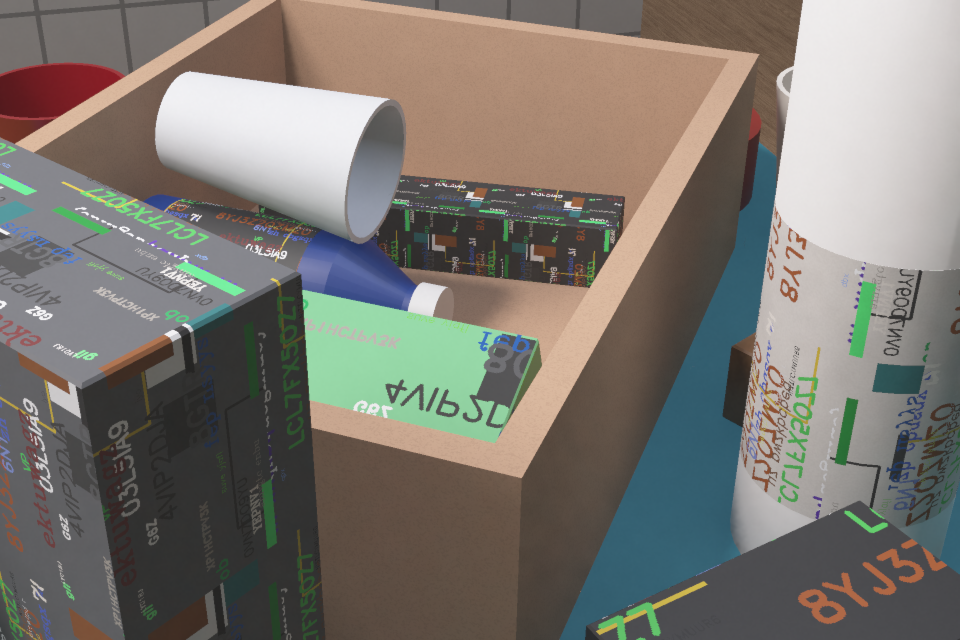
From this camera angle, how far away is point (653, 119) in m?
0.762

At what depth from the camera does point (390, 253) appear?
762 millimetres

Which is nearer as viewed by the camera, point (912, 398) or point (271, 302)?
point (271, 302)

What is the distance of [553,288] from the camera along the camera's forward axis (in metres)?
0.749

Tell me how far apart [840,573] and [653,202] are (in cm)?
19.7

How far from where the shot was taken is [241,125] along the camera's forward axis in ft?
2.066

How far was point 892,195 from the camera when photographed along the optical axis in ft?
1.471

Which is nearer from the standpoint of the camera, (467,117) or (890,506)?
(890,506)

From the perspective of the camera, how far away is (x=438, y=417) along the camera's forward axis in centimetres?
51.2

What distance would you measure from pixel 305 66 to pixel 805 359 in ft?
1.429

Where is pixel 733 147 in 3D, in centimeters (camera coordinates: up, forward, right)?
(9.1, 71.2, 13.4)

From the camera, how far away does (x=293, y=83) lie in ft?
2.742

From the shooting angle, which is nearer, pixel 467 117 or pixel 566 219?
pixel 566 219

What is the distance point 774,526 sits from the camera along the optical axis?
540 mm

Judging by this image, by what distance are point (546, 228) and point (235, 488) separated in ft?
1.453

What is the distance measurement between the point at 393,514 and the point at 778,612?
12.8cm

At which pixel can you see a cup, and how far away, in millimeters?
(287, 148), 620 millimeters

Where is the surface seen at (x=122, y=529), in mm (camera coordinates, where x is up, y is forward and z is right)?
(-45, 286, -76)
